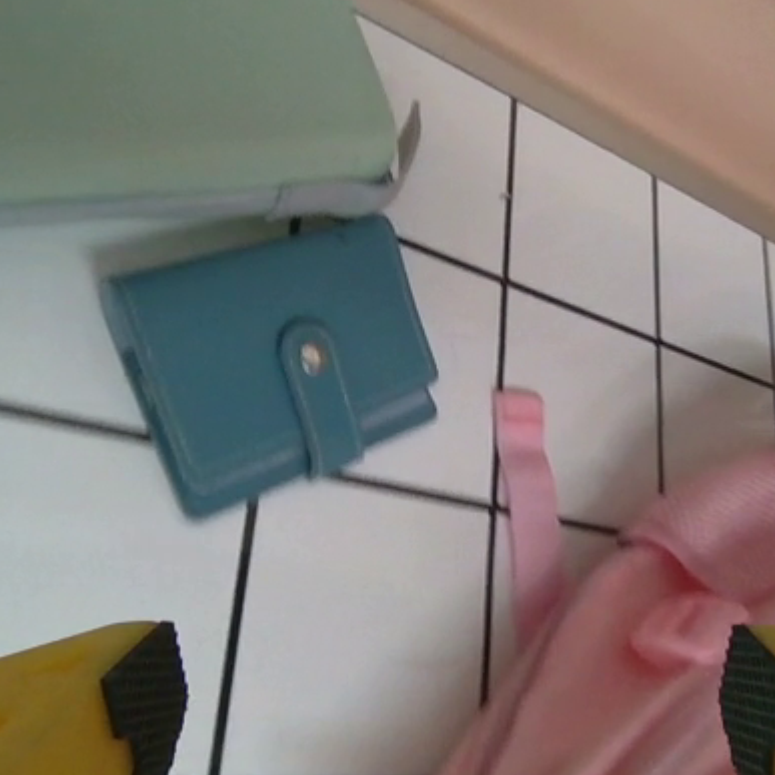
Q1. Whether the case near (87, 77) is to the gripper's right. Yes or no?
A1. No.

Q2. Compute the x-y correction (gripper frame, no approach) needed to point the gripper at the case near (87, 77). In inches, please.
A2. 4.0 in left, then 1.9 in up.

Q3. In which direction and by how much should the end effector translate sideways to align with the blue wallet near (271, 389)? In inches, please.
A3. 2.2 in left.

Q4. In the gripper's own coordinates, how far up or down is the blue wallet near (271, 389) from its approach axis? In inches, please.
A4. 1.8 in down.

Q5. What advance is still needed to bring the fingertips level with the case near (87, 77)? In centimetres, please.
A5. 16.2 cm.

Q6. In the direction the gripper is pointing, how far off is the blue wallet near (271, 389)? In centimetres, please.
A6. 15.8 cm.

